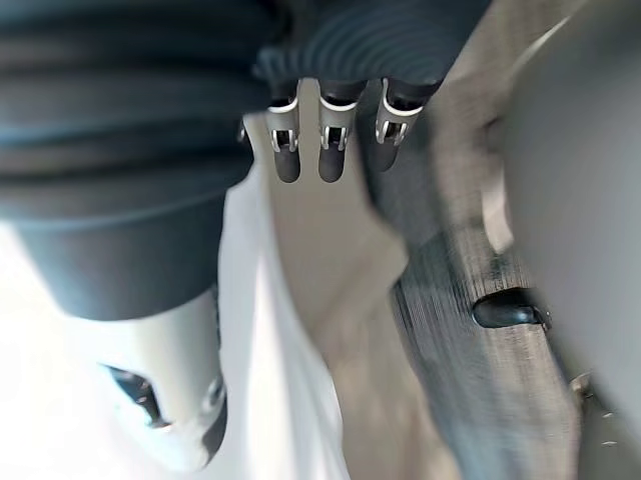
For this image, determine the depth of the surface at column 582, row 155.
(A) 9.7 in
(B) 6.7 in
B
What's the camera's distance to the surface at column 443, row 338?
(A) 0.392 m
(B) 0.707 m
B
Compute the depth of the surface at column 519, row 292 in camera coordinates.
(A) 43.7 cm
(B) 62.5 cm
B
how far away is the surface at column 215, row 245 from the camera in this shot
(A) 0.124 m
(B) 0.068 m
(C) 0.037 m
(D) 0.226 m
B
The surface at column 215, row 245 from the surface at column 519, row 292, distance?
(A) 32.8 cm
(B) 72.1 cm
B
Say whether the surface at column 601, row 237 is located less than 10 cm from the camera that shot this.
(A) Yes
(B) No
B
